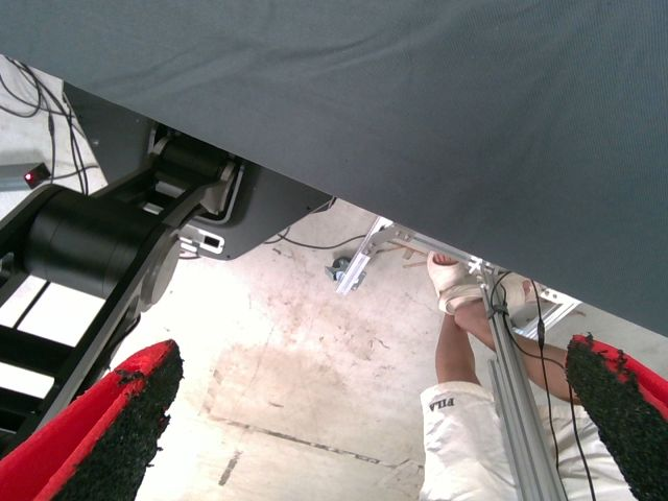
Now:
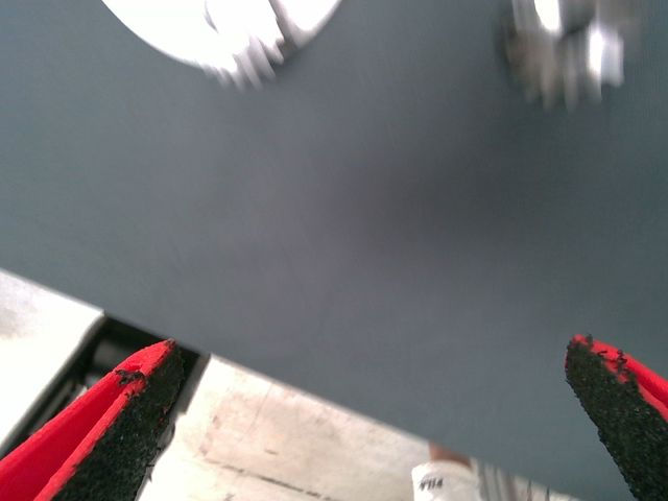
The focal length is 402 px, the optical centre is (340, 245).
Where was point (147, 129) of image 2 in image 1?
out of view
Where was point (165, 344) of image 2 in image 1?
on the gripper
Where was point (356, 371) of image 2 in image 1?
[327, 115]
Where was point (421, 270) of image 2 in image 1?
out of view
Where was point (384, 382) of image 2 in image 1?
[369, 134]
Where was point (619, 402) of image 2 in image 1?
on the gripper
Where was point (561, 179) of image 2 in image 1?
out of view
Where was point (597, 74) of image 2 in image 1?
out of view
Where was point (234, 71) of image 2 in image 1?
out of view
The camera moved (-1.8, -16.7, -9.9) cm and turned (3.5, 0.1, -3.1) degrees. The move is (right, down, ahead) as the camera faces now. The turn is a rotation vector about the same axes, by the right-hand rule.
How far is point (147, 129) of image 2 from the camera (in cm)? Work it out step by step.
In image 1: out of view, so can't triangulate
Estimated depth ≈ 23.5 cm
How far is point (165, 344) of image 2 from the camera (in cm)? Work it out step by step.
In image 1: it moves with the camera, so can't triangulate
Estimated depth ≈ 9.2 cm
